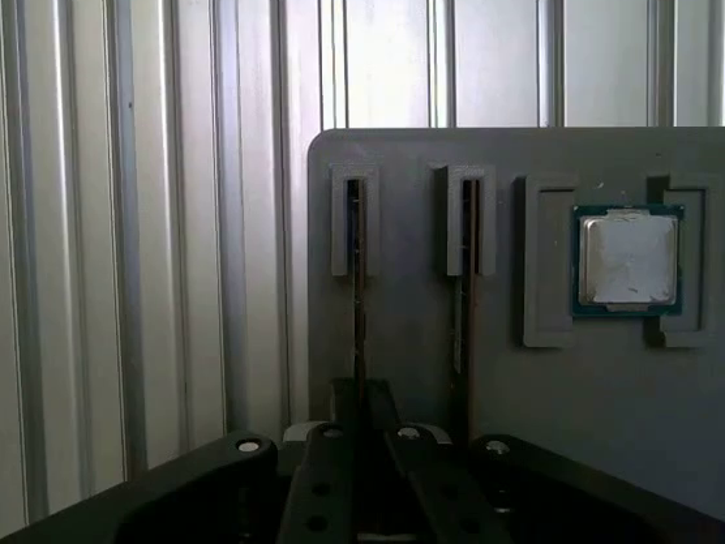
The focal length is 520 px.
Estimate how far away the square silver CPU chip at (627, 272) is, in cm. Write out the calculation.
Actual size ≈ 3.4 cm
Edge pixels: (627, 209), (627, 311)
Size in pixels = 311 − 209 = 102 px
Distance from the camera = focal length × actual size / size in pixels = 520 × 3.4 / 102 = 17.3 cm
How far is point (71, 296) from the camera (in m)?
0.193
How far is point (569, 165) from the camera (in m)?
0.178
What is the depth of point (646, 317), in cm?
17.9
